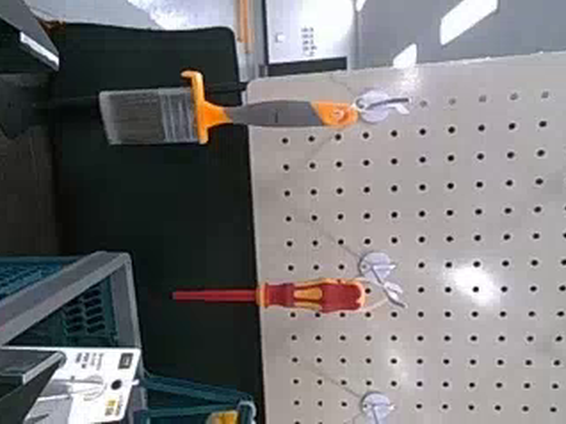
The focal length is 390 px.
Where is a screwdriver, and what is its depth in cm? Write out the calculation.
Position in the image: (326, 294)
Endpoints: (173, 295), (365, 295)
Apparent size = 365 - 173 = 192 px
Physical size ≈ 18.7 cm
Depth = focal length * physical size / apparent size = 390 * 18.7 / 192 = 38.0 cm
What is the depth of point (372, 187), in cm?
42.1
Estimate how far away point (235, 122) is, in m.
0.348
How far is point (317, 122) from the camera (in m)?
0.339
